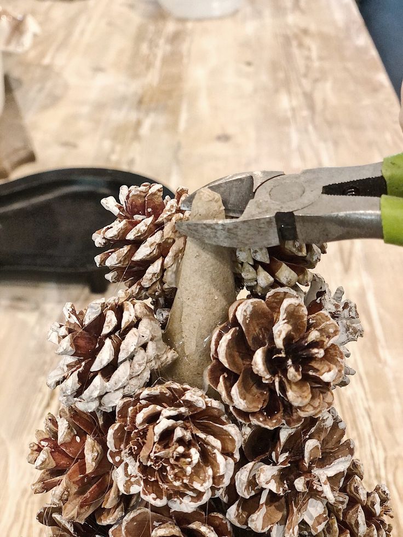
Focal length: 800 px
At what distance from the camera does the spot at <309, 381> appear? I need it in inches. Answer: 10.0 in
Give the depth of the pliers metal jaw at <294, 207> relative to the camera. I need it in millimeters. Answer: 267 mm
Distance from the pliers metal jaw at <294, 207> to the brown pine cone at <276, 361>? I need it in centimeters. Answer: 5.2 cm
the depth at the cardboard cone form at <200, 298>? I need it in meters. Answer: 0.281 m
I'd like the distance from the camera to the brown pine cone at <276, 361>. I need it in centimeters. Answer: 25.5 cm
